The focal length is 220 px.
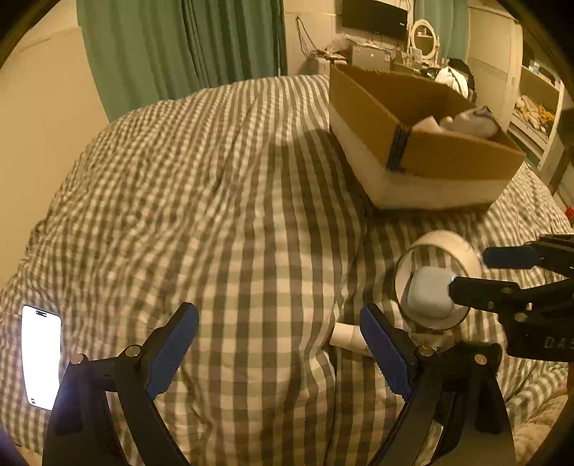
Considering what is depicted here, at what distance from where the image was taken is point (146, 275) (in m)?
0.181

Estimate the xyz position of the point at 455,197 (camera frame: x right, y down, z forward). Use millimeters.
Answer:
(181, -49, 167)

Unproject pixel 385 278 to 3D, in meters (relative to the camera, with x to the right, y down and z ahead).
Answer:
(0.096, 0.030, 0.179)

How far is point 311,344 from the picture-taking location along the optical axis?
0.148 metres

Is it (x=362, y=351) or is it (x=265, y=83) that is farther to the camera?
(x=265, y=83)

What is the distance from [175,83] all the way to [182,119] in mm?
1432

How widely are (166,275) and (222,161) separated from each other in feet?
0.576

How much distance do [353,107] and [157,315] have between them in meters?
0.266

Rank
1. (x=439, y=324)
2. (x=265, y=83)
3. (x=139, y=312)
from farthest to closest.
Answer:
1. (x=265, y=83)
2. (x=139, y=312)
3. (x=439, y=324)

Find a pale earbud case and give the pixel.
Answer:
[428, 292]

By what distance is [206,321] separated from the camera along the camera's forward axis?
0.145 metres

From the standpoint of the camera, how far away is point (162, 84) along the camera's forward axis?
1.043 metres

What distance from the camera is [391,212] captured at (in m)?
0.193

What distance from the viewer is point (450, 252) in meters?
0.118

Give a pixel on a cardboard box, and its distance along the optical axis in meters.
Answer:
(423,158), 0.130 meters

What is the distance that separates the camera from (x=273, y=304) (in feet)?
0.468

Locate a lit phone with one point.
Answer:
(40, 357)

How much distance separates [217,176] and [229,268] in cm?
15.0

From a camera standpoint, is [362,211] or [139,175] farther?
[139,175]

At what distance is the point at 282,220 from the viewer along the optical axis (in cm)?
18.1

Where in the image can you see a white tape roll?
(435,251)
